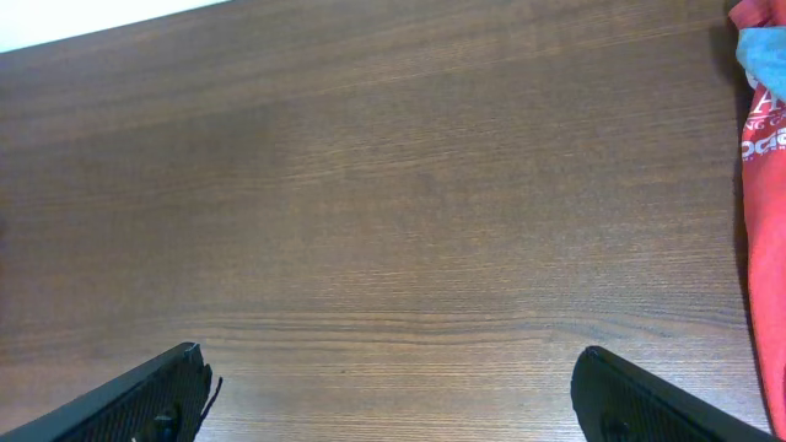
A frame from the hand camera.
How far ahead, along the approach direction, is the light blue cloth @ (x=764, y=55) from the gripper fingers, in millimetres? Roughly 286 mm.
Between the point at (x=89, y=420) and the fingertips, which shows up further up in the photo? The fingertips.
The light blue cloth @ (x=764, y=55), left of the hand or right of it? Right.
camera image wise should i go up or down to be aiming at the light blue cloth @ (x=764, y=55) Up.
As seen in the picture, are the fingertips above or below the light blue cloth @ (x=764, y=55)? Below.
